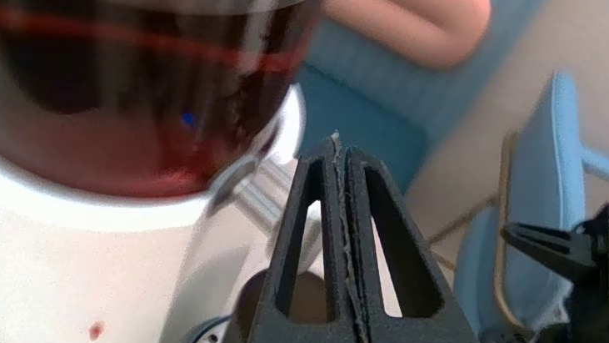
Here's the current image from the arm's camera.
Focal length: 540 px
> Is the point at (27, 81) more in the foreground than the blurred tap at (245, 176)?
yes
> So how far away from us is the point at (84, 279) in this picture?
28.2 cm
> depth of the point at (470, 197)
134.8 cm
> What distance separates the point at (31, 226) from the camera?
25.4 cm
> The point at (190, 11) closer than 30 cm to the lens?
yes
> camera to the point at (158, 17) distance pls
20.2 cm
> I'd like to know the distance between the blurred tap at (245, 176) and the point at (190, 11).
10.6 cm
> Depth estimate for the point at (486, 158), please.
126.6 cm
